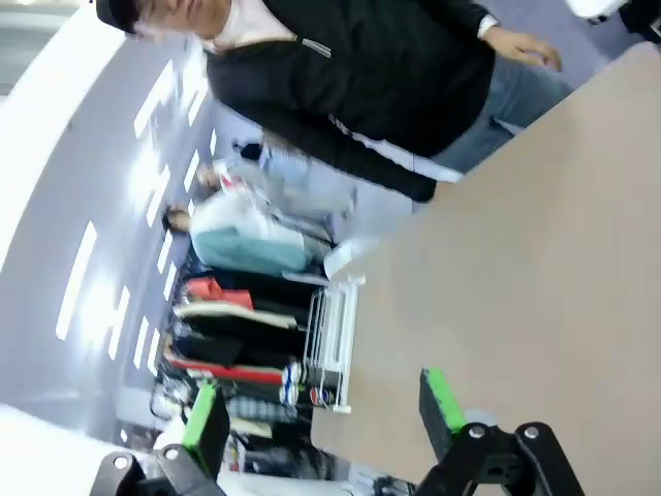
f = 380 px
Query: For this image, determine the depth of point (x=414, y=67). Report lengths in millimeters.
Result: 603 mm
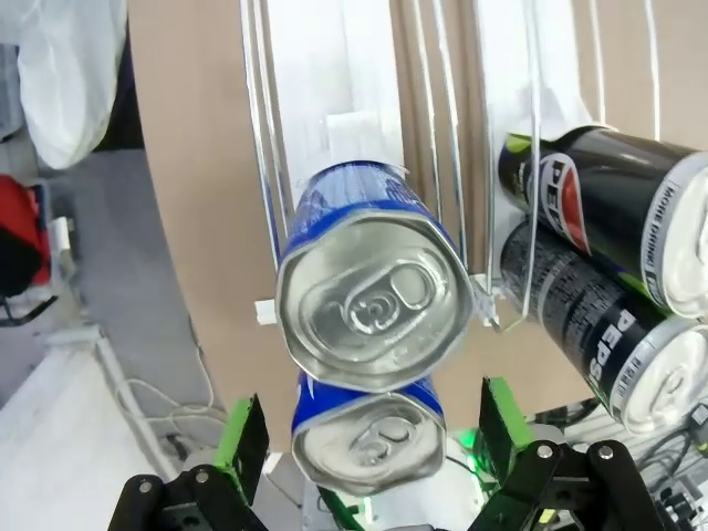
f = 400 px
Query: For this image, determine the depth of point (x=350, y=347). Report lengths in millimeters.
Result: 103 mm
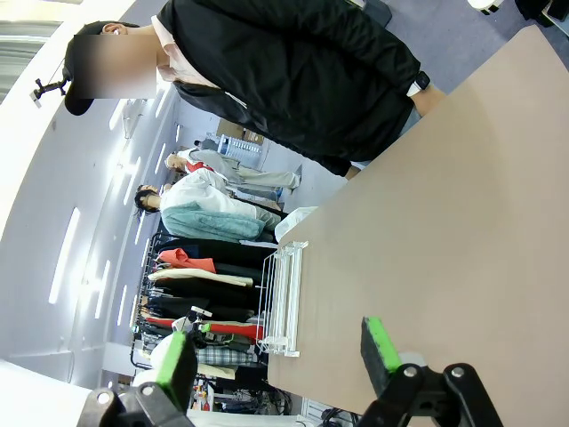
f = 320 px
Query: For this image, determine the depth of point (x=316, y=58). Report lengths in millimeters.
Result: 562 mm
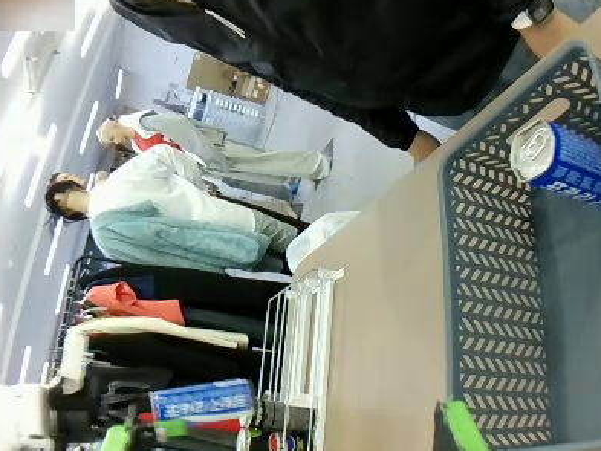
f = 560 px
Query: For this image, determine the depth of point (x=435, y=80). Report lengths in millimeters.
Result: 753 mm
